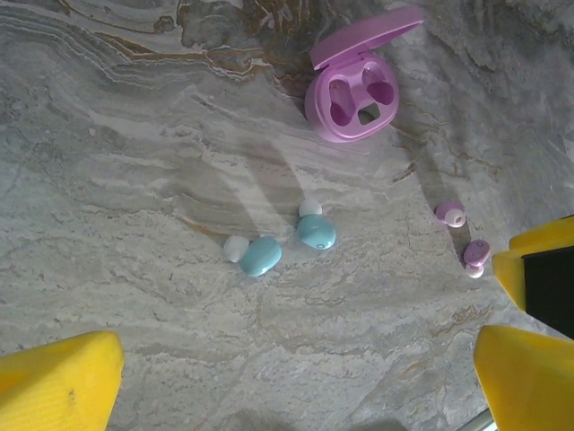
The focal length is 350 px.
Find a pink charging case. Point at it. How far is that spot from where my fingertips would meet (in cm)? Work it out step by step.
Where the fingertips would meet: at (296, 348), depth: about 9.3 cm
Pink charging case: at (354, 90), depth: about 18.5 cm
Forward = object depth - fingertip depth = 18.5 - 9.3 = 9.2 cm
Right of the fingertips: about 3.2 cm
Down from the fingertips: about -10.1 cm
Distance = sqrt(forward^2 + right^2 + down^2) = sqrt(9.2^2 + 3.2^2 + (-10.1)^2) = 14.0 cm
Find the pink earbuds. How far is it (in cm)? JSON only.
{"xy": [477, 256], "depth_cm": 25.1}
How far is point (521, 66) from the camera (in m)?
0.297
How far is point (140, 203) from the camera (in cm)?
14.9
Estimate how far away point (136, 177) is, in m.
0.148
